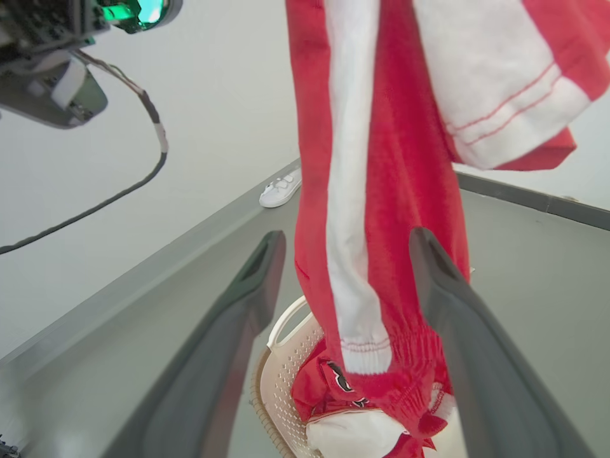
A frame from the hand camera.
Would the spot at pixel (128,218) be farther from the viewpoint than the spot at pixel (585,338)? (yes/no)

yes

The spot at pixel (209,189) or the spot at pixel (49,183), which one's closer?

the spot at pixel (49,183)

Tell me how far it is between the spot at pixel (209,189) and the spot at pixel (128,218).

17.5 cm

Measure how much further back the spot at pixel (25,158) is relative to the spot at pixel (597,417).

16.6 cm

What's the camera's distance to the spot at pixel (11,189)?

57.2 cm

